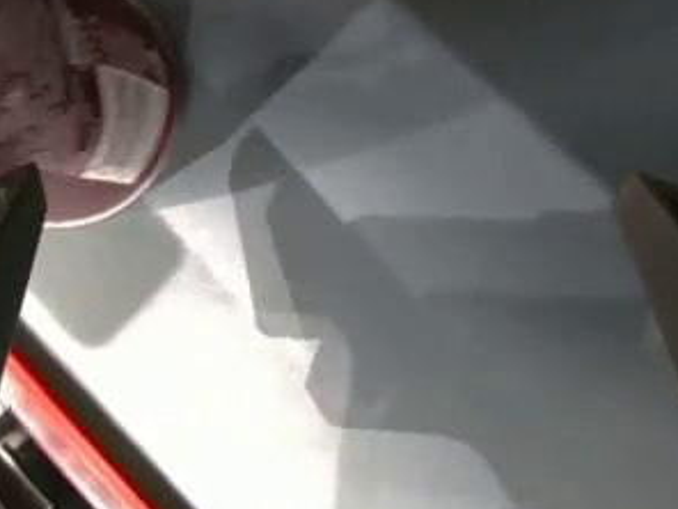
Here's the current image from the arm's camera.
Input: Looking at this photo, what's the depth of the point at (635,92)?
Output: 20.0 centimeters
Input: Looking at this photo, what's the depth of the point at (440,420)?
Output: 20.2 centimeters
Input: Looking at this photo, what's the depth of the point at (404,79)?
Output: 20.3 centimeters
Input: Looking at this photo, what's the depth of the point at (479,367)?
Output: 20.2 centimeters
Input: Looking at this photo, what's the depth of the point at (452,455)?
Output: 20.2 centimeters
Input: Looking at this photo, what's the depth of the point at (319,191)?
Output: 20.5 centimeters
